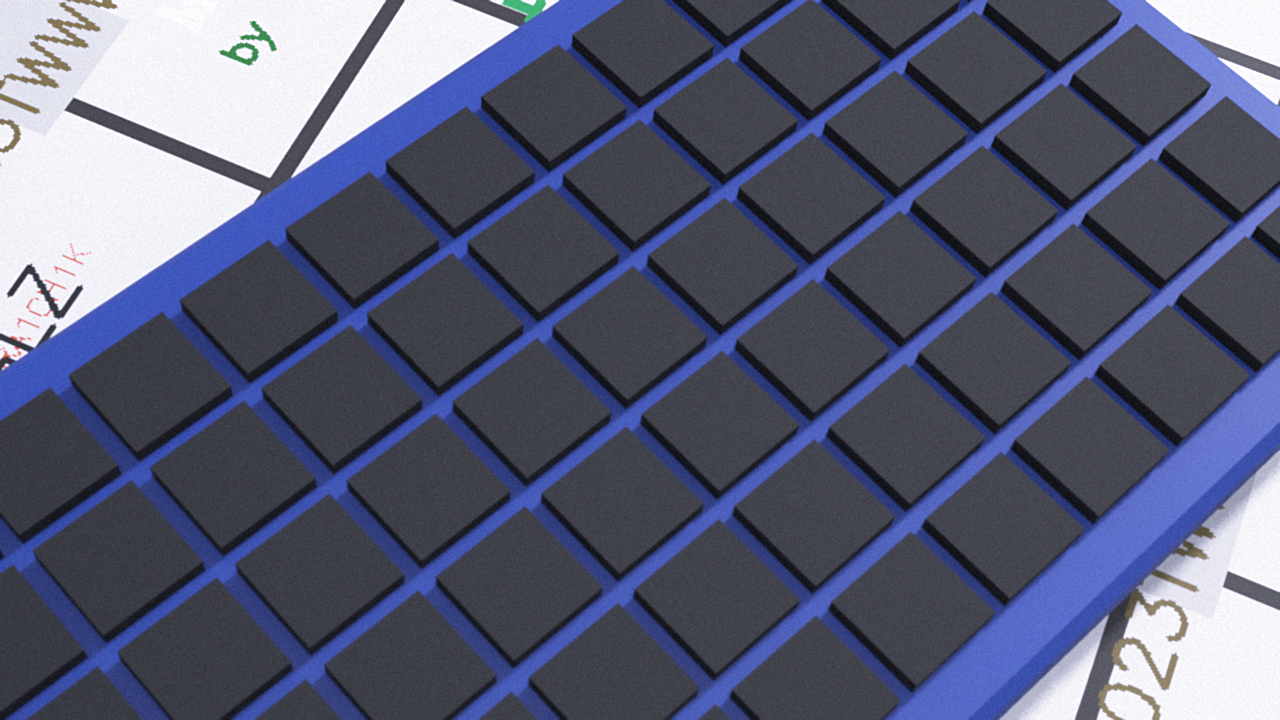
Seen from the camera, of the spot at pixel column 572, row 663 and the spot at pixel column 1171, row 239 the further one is the spot at pixel column 1171, row 239.
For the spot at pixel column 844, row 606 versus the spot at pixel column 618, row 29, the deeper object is the spot at pixel column 618, row 29.
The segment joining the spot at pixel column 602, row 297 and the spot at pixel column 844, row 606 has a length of 0.058 metres.
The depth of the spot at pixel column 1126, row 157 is 0.311 metres.
